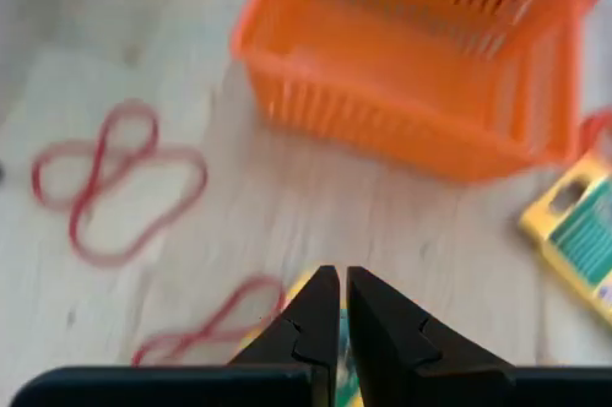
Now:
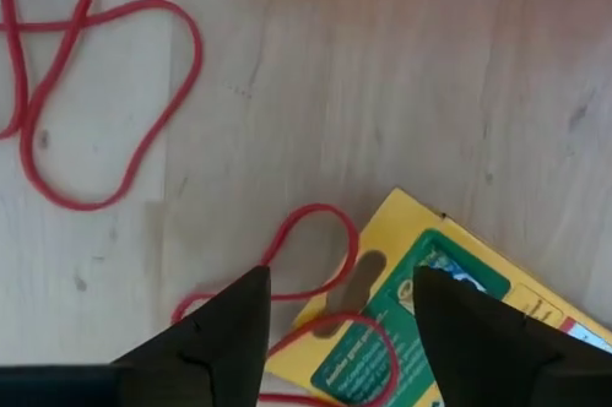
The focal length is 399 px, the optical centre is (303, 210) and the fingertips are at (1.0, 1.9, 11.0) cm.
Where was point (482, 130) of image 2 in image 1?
[368, 251]
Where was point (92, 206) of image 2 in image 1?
[105, 260]
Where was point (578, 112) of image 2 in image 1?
[424, 246]
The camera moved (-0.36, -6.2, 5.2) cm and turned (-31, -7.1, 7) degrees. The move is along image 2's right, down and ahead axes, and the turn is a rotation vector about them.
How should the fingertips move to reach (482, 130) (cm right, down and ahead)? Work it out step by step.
In image 1: (368, 251)
Lens distortion: small
Without the rotation = (368, 251) rotated by (31, 7.1, -7) degrees = (422, 7)
Shift in y = 7 − 130 = -123 px
Pixels from centre = 7 − 210 = -203 px
Depth = (focal length × move down − pixels from centre × move ahead) ÷ shift = (399 × (-6.2) − (-203) × 5.2) ÷ (-123) = (-2473.8 − (-1055.6)) ÷ (-123) = -1418.2 ÷ (-123) = 11.5 cm
Right of the camera = (x − centre x) × depth ÷ focal length = (482 − 303) × 11.5 ÷ 399 = 5.2 cm
Down from the camera = (y − centre y) × depth ÷ focal length = (130 − 210) × 11.5 ÷ 399 = -2.3 cm
Offset = (right, down, depth) − fingertips = (5.2, -2.3, 11.5) − (1.0, 1.9, 11.0) = (4.2, -4.2, 0.5) cm
Would closing now pinch that exact spot? no
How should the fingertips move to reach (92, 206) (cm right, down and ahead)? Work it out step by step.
In image 1: (105, 260)
Lens distortion: small
Without the rotation = (105, 260) rotated by (31, 7.1, -7) degrees = (147, 60)
Shift in y = 60 − 206 = -146 px
Pixels from centre = 60 − 210 = -150 px
Depth = (focal length × move down − pixels from centre × move ahead) ÷ shift = (399 × (-6.2) − (-150) × 5.2) ÷ (-146) = (-2473.8 − (-780)) ÷ (-146) = -1693.8 ÷ (-146) = 11.6 cm
Right of the camera = (x − centre x) × depth ÷ focal length = (92 − 303) × 11.6 ÷ 399 = -6.1 cm
Down from the camera = (y − centre y) × depth ÷ focal length = (206 − 210) × 11.6 ÷ 399 = -0.1 cm
Offset = (right, down, depth) − fingertips = (-6.1, -0.1, 11.6) − (1.0, 1.9, 11.0) = (-7.1, -2.0, 0.6) cm
Would closing now pinch that exact spot? no
